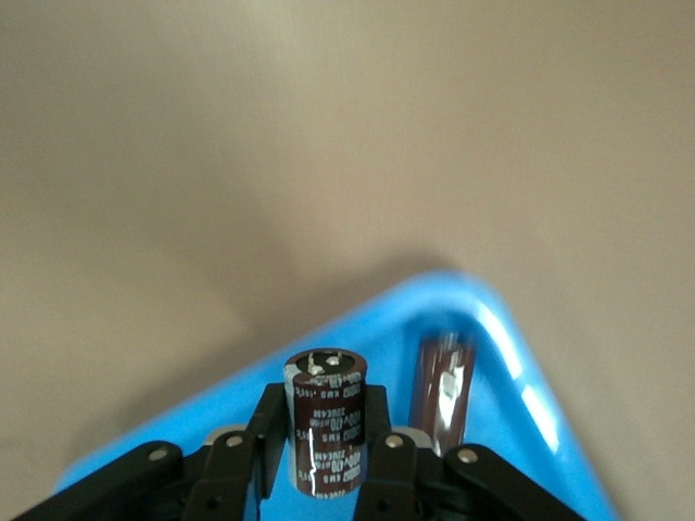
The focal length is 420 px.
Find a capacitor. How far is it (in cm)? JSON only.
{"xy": [324, 379], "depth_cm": 13.8}
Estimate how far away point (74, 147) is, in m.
0.226
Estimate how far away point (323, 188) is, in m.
0.228
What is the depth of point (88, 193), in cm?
22.8
